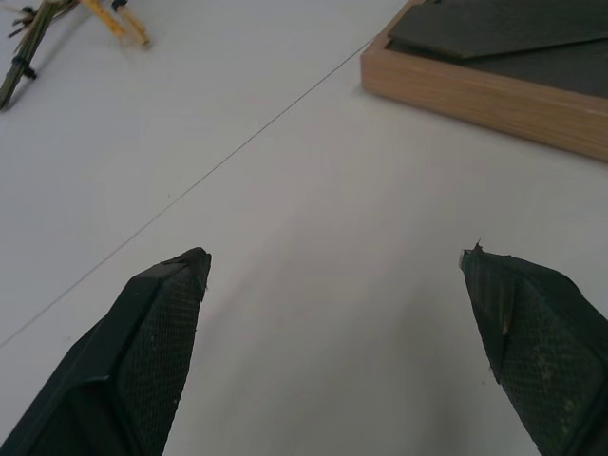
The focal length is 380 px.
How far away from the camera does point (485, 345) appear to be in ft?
0.289

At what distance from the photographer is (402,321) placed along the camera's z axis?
0.438 ft

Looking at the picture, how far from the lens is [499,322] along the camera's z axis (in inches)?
3.19

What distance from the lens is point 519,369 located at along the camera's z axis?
74mm

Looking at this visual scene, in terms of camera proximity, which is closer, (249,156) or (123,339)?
(123,339)

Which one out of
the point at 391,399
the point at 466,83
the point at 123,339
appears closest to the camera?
the point at 123,339

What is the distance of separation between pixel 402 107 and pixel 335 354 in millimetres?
138

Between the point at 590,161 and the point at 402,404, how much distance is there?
0.135 meters

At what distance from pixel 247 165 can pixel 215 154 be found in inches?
0.92

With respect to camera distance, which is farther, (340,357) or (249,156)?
(249,156)

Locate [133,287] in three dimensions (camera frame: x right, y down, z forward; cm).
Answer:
(-3.3, 1.1, 7.2)

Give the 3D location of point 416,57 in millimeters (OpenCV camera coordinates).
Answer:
(56, -85, 184)

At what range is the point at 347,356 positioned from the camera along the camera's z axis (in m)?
0.131

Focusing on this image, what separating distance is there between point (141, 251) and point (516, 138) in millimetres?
189

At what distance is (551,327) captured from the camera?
0.065 metres

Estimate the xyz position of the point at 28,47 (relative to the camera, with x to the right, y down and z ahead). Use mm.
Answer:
(-218, -144, 293)

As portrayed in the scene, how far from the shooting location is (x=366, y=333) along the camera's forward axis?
0.135m

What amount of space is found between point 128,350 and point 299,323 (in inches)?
3.39

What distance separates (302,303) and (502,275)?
81 mm

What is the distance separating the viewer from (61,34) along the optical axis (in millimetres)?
330

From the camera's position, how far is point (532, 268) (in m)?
0.077

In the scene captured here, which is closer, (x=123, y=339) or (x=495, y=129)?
(x=123, y=339)

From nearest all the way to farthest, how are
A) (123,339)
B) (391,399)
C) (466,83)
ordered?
(123,339), (391,399), (466,83)
